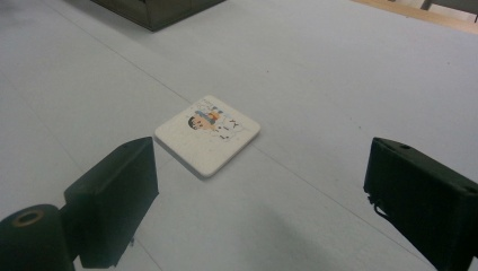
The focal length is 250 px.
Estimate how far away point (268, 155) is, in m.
0.171
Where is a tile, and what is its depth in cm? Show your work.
Position in the image: (207, 134)
Opposite edges: (177, 158), (233, 108)
Span in the image = sqrt((233 - 177)**2 + (158 - 108)**2) = 75 px
Real span ~ 5.7 cm
Distance = focal length * real span / span in the image = 250 * 5.7 / 75 = 19.0 cm
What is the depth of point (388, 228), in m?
0.138
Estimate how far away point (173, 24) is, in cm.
29.7
